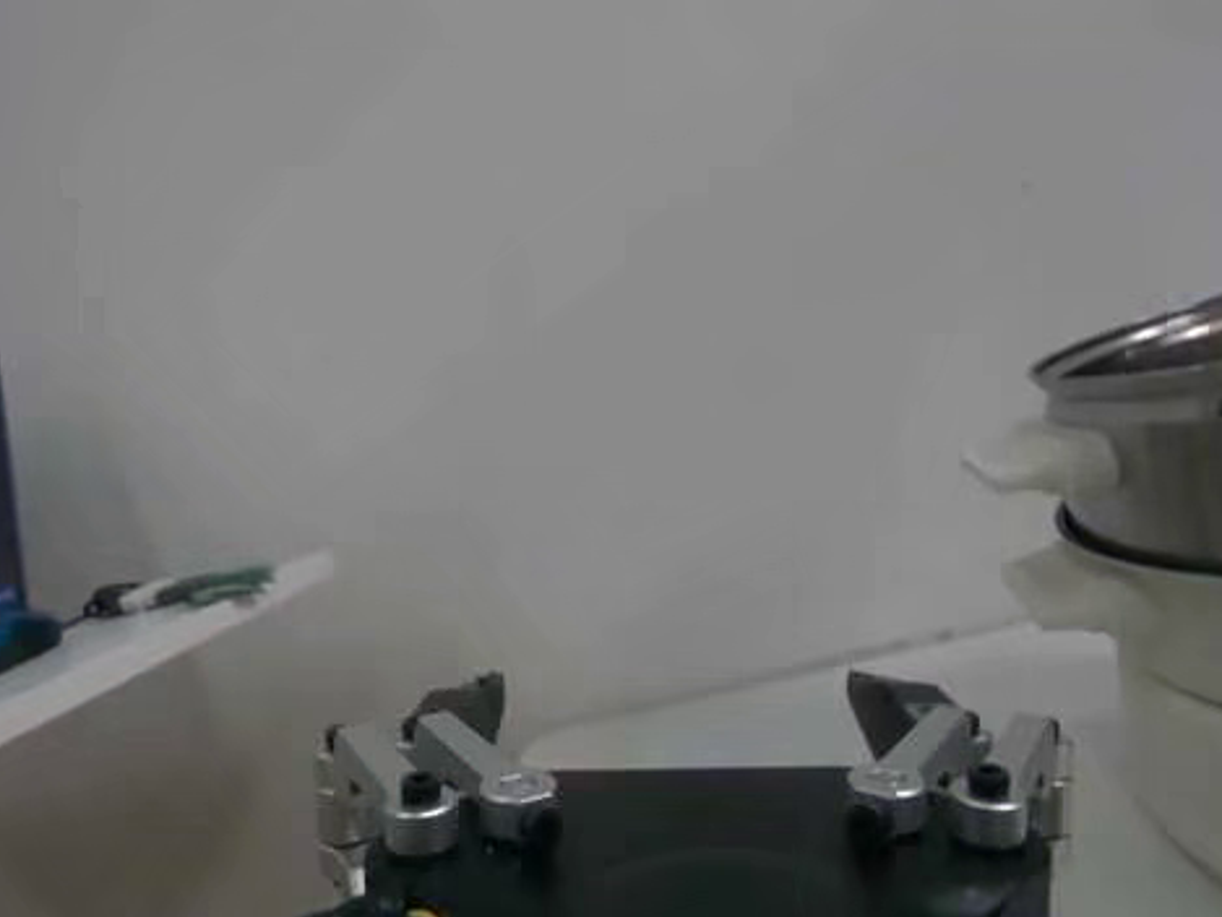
the handle near (1051, 457) measured length ... 6.1 centimetres
the handle near (1051, 457) z-depth ... 33.5 centimetres
